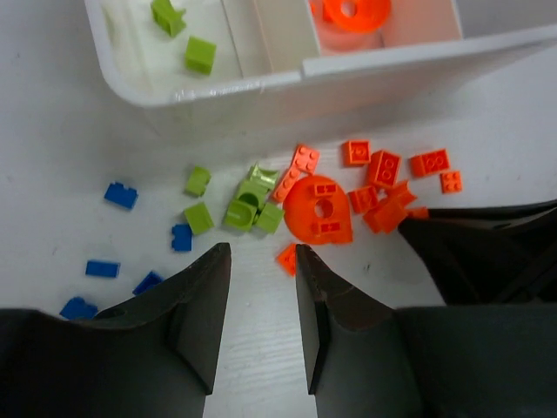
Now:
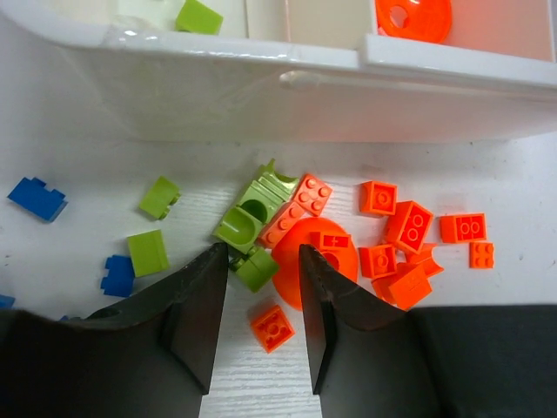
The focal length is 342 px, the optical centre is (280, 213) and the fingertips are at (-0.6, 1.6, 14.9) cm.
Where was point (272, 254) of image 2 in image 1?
[283, 207]
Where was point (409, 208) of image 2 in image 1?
[380, 155]
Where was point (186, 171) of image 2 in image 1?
[213, 159]
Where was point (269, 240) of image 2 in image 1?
[278, 196]
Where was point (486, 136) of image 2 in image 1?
[437, 87]
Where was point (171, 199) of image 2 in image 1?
[206, 181]
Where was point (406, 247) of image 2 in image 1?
[383, 185]
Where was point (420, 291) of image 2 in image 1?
[399, 216]
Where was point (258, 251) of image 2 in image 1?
[269, 207]
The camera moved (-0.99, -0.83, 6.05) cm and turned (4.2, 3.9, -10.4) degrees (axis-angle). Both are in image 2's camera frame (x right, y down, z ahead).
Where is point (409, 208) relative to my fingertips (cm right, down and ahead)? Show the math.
Same point in image 1: (380, 155)
Lens distortion: small
With the camera's turn undone = (380, 155) rotated by (-4.2, -3.9, 10.4) degrees = (361, 198)
Shift in x = 361 − 409 = -48 px
Pixels from centre = 361 − 280 = 81 px
Depth = (focal length × move right − pixels from centre × move ahead) / shift = (342 × (-0.99) − 81 × 6.05) / (-48) = (-338.58 − 490.05) / (-48) = -828.63 / (-48) = 17.3 cm
Right of the camera = (x − centre x) × depth / focal length = (409 − 280) × 17.3 / 342 = 6.5 cm
Down from the camera = (y − centre y) × depth / focal length = (208 − 213) × 17.3 / 342 = -0.3 cm
From the fingertips = (right, down, depth) − fingertips = (6.5, -0.3, 17.3) − (-0.6, 1.6, 14.9) = (7.1, -1.9, 2.4) cm
If I closed now, would that point be between the fingertips? no
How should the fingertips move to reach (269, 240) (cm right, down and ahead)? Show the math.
Same point in image 1: (278, 196)
Lens distortion: small
With the camera's turn undone = (278, 196) rotated by (-4.2, -3.9, 10.4) degrees = (256, 219)
Shift in y = 219 − 240 = -21 px
Pixels from centre = 219 − 213 = 6 px
Depth = (focal length × move down − pixels from centre × move ahead) / shift = (342 × (-0.83) − 6 × 6.05) / (-21) = (-283.86 − 36.3) / (-21) = -320.16 / (-21) = 15.2 cm
Right of the camera = (x − centre x) × depth / focal length = (269 − 280) × 15.2 / 342 = -0.5 cm
Down from the camera = (y − centre y) × depth / focal length = (240 − 213) × 15.2 / 342 = 1.2 cm
From the fingertips = (right, down, depth) − fingertips = (-0.5, 1.2, 15.2) − (-0.6, 1.6, 14.9) = (0.1, -0.4, 0.3) cm
If I closed now, would that point be between the fingertips? yes
